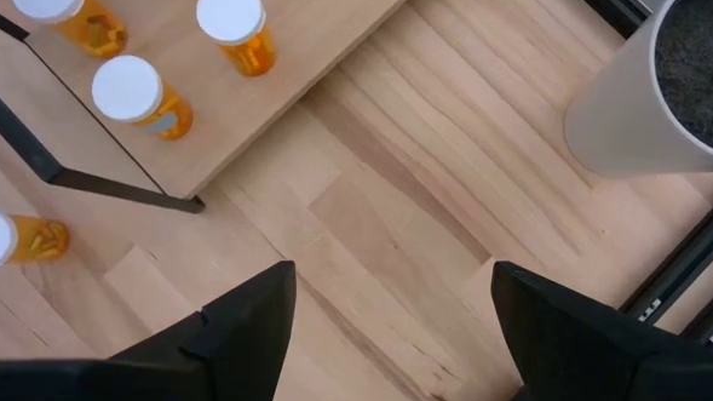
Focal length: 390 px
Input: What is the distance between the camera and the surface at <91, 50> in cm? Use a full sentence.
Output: The surface at <91, 50> appears at a camera distance of 32.8 centimeters.
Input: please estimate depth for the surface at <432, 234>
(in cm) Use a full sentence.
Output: The camera is separated from the surface at <432, 234> by 36.7 centimeters.
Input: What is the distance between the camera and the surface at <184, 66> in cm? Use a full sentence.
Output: The range from the camera to the surface at <184, 66> is 34.0 centimeters.
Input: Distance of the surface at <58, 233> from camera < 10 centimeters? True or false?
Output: false
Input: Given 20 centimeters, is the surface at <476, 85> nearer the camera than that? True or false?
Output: false
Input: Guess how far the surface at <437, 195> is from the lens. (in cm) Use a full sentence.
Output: The surface at <437, 195> appears at a camera distance of 37.1 centimeters.
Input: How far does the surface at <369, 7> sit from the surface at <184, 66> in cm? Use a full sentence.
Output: The surface at <369, 7> lies at a distance from the surface at <184, 66> of about 16.8 centimeters.
